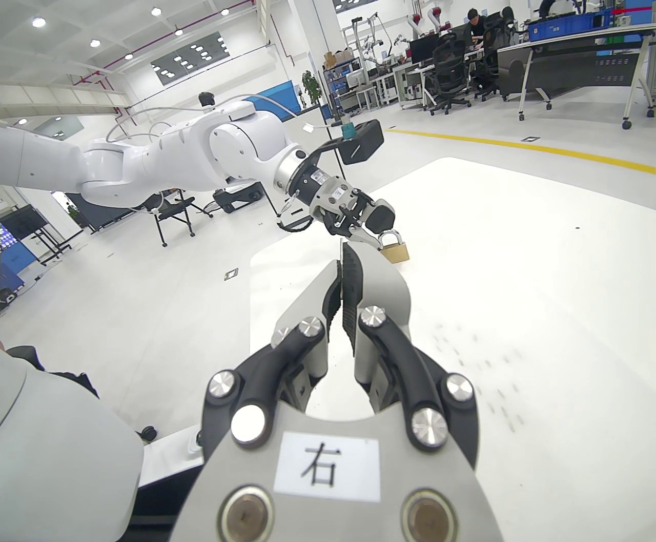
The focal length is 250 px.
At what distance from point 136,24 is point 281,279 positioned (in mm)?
6260

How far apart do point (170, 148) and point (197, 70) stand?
6712mm

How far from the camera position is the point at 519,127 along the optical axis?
7.870 ft

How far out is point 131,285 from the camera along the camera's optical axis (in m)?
2.946

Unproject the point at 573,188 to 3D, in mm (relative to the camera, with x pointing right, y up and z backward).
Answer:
(379, 120, -375)

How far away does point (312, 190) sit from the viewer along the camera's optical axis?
0.358 meters

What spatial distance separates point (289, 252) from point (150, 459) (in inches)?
27.95

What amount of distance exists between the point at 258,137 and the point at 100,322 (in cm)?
335.7

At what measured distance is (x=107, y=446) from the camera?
300 millimetres

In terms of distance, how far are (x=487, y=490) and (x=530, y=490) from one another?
0.094 ft

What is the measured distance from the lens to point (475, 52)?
3144 millimetres

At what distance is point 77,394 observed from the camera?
0.982ft

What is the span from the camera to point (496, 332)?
0.840ft

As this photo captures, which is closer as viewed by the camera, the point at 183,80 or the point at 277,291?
the point at 277,291

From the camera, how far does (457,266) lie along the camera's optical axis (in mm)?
348

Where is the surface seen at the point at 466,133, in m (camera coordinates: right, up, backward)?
(1.508, 1.493, -2.789)

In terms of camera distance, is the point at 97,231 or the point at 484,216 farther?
the point at 97,231

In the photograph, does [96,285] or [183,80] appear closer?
[96,285]

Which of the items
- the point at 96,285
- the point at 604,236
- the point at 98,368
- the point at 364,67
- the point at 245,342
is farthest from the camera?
the point at 364,67

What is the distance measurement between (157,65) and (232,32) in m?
1.764

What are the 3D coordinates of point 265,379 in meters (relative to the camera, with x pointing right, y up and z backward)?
(-0.020, -0.034, -0.070)

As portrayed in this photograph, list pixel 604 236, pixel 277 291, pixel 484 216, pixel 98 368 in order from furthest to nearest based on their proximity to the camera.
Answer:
pixel 98 368 > pixel 277 291 > pixel 484 216 > pixel 604 236

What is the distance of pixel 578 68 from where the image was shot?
75.15 inches
